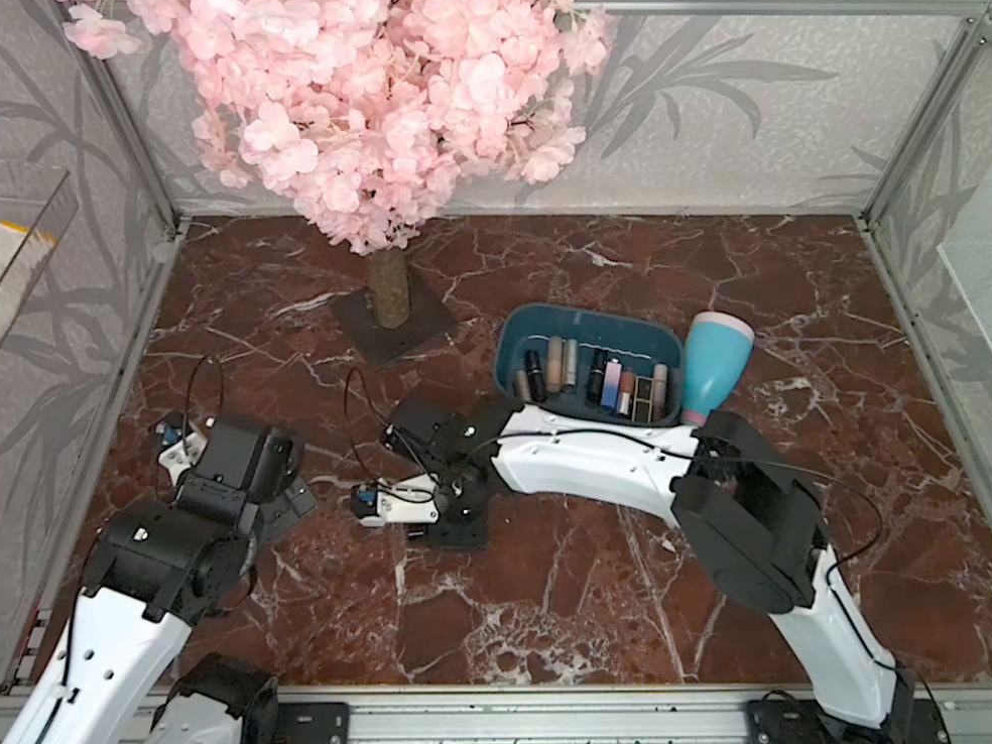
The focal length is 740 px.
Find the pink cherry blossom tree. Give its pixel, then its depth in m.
(432, 35), 0.675 m
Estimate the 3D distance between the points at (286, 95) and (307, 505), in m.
0.380
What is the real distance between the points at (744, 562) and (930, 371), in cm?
73.9
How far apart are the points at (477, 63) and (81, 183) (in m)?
0.685
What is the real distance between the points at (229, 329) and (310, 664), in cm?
48.4
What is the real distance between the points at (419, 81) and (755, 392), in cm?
64.1
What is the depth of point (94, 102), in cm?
105.7
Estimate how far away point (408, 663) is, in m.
0.803
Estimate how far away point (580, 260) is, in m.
1.173
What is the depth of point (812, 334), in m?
1.085
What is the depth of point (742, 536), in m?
0.513
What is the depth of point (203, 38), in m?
0.604
